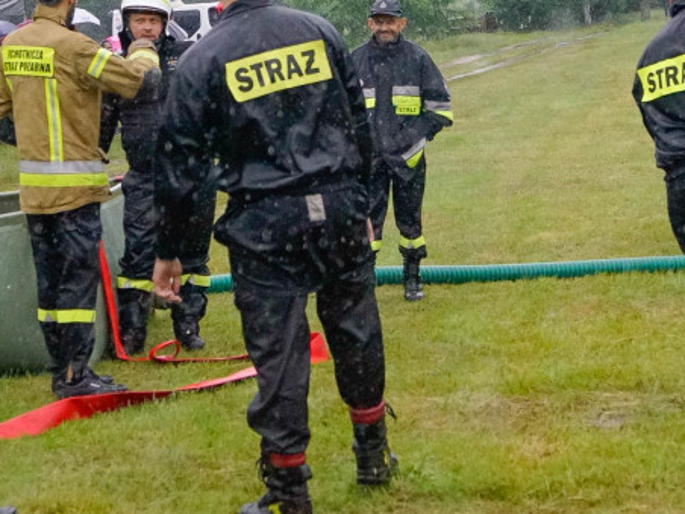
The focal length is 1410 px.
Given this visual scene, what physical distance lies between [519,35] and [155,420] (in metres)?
49.1

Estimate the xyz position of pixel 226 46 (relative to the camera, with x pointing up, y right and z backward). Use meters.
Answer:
(0.78, -0.43, -5.20)

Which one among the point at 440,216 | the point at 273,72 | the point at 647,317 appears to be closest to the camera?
the point at 273,72

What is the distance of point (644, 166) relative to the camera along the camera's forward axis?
16075mm

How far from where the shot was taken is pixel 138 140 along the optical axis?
27.6 ft

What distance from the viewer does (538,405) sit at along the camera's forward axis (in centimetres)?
680

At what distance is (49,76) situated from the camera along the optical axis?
7.27 meters

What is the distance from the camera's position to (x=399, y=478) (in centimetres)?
576

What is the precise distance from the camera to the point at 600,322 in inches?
330

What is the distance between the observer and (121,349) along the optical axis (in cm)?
831

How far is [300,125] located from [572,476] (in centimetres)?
178

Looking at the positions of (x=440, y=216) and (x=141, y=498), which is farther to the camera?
(x=440, y=216)

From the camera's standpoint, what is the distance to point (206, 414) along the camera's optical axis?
6910mm

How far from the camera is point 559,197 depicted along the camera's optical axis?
1417cm

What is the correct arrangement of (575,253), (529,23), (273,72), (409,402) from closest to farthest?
(273,72) < (409,402) < (575,253) < (529,23)

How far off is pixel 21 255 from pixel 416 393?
235 centimetres

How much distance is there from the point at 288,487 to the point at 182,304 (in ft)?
10.9

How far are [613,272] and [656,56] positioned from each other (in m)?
3.63

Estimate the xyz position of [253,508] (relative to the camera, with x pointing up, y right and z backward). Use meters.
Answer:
(-0.95, -0.34, -5.42)

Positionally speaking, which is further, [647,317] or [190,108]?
[647,317]

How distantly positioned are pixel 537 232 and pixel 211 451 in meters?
6.37

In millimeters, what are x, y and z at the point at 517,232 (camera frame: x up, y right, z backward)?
(212, 1531, -12284)

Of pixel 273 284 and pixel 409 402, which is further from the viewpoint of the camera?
pixel 409 402
